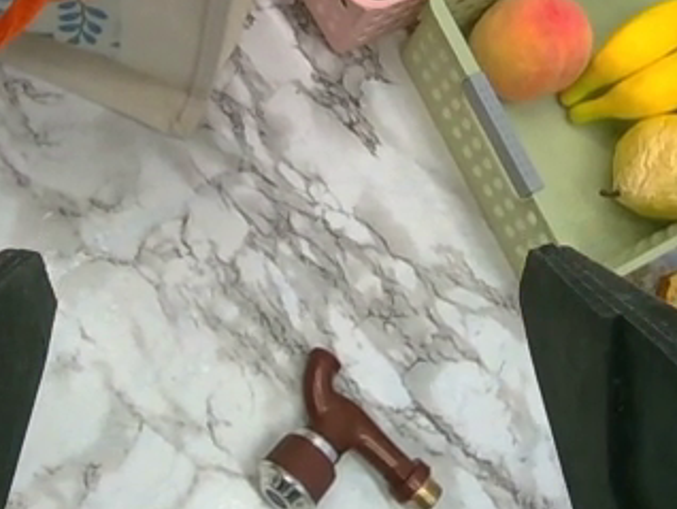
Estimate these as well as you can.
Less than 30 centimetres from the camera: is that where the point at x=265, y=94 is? No
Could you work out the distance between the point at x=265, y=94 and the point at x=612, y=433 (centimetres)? approx 46.4 centimetres
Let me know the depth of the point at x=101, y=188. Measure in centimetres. The depth is 50.3 centimetres.
